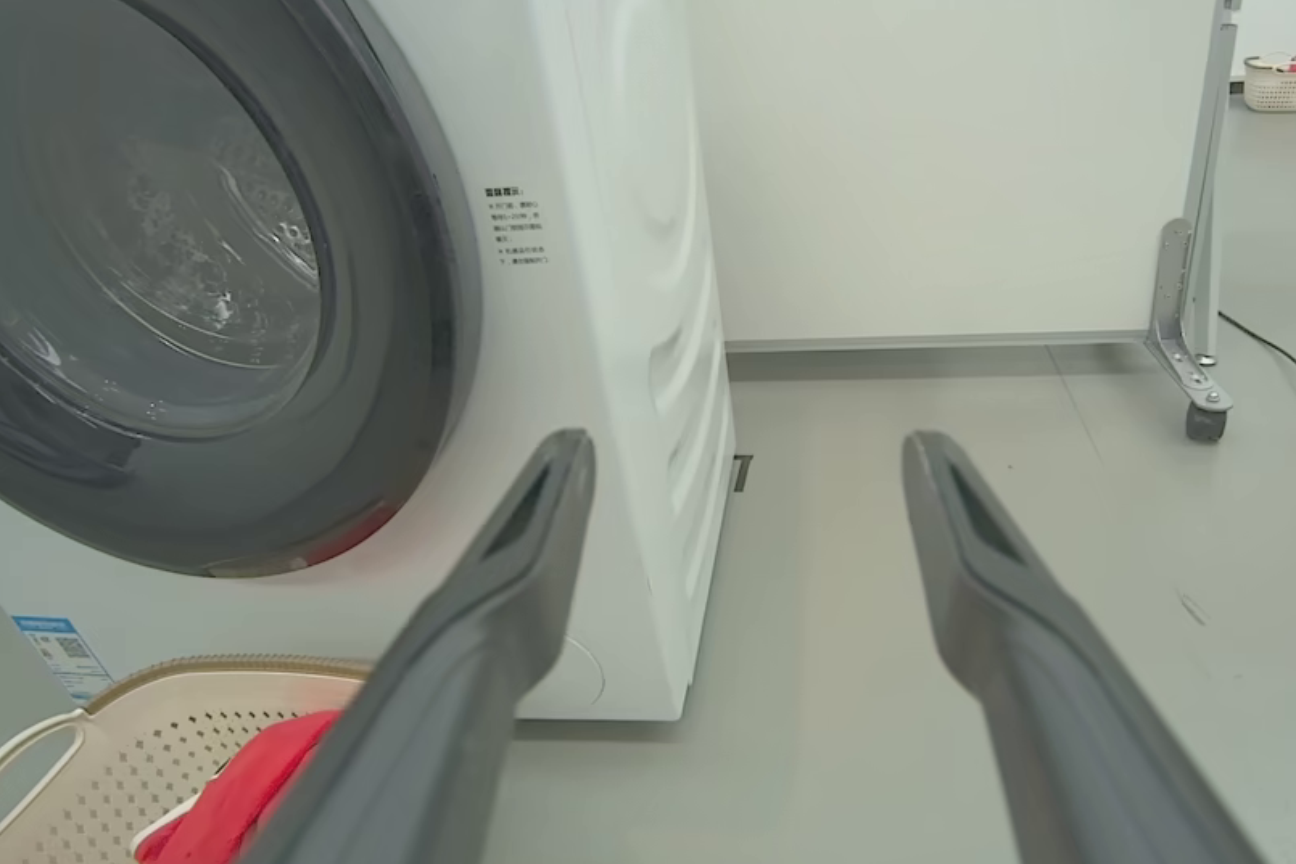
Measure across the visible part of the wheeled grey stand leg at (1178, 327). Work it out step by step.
Actual span: about 23.9 cm
Opposite edges: (1160, 241), (1203, 441)
Span in pixels = sqrt((1203 - 1160)^2 + (441 - 241)^2) = 205 px
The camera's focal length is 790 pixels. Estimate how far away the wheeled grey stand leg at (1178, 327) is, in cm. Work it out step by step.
Depth = focal length * actual span / span in pixels = 790 * 23.9 / 205 = 92.1 cm
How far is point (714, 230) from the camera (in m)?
1.010
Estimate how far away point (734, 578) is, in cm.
77.6
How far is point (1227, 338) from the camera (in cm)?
111.1
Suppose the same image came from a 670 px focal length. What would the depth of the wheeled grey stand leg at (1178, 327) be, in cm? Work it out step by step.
Depth = focal length * actual span / span in pixels = 670 * 23.9 / 205 = 78.1 cm
